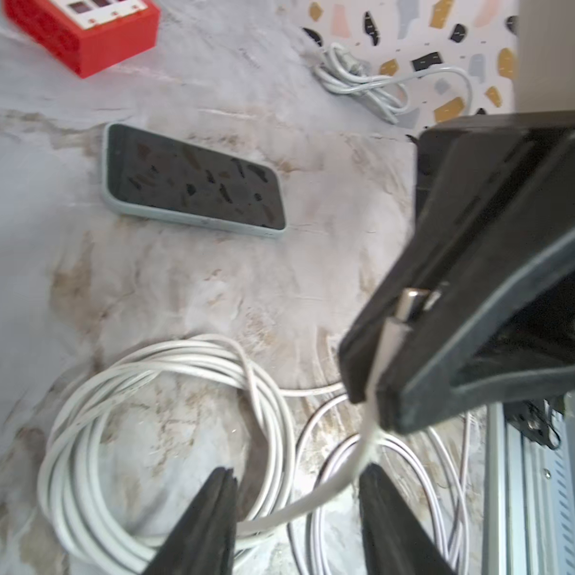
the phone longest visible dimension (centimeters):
14.3
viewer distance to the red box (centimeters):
25.0
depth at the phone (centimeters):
24.9
